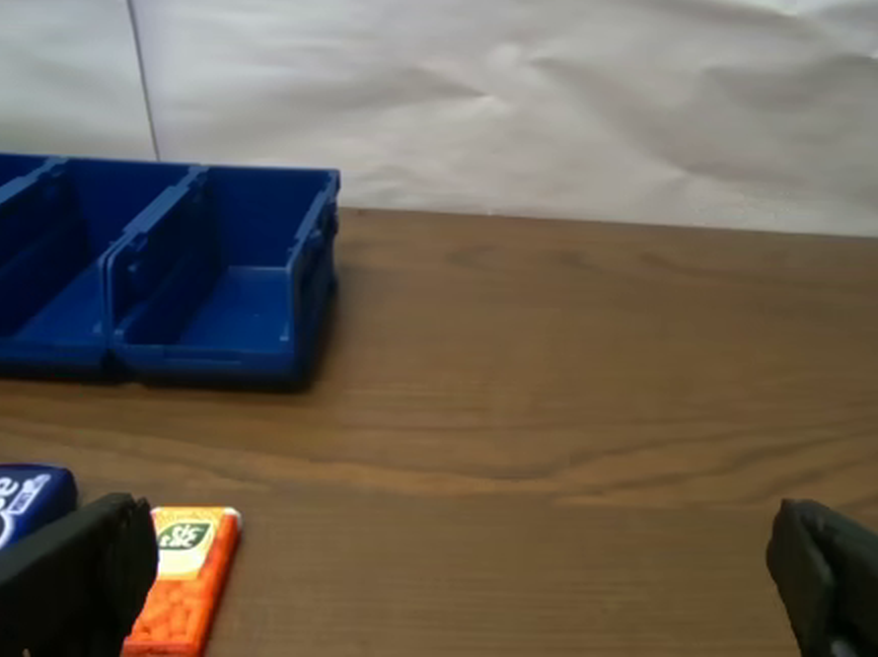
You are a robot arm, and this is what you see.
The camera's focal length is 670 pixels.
> Do I correct left or right to get aligned with the orange box at pixel (x=199, y=532)? Reply in plain English.
Left, I think.
> which way to nudge the arm for the blue pack at pixel (x=19, y=495), left or right
Reply in plain English.
left
> In the end effector frame, what up/down move lines me up with the orange box at pixel (x=199, y=532)? Reply in plain English.
The orange box at pixel (x=199, y=532) is 5.5 inches down.
> Quick check: fingertips to the orange box at pixel (x=199, y=532), along the approach axis, how far? Reply in plain English.
4.7 inches from the fingertips.
